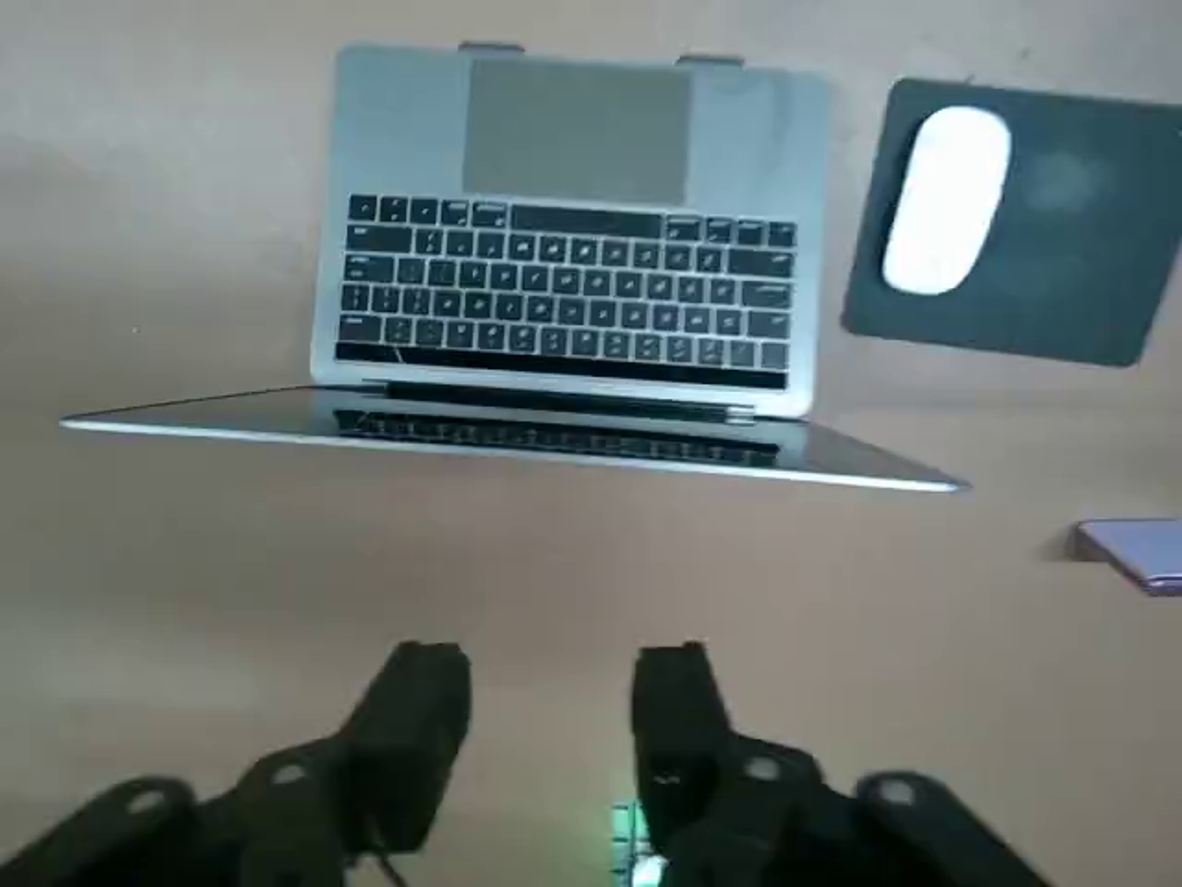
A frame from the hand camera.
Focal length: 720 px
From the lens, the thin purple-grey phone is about 496 mm away.
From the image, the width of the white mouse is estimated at 65 mm.
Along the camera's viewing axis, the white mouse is 452 mm out.
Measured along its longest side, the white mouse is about 119 mm.
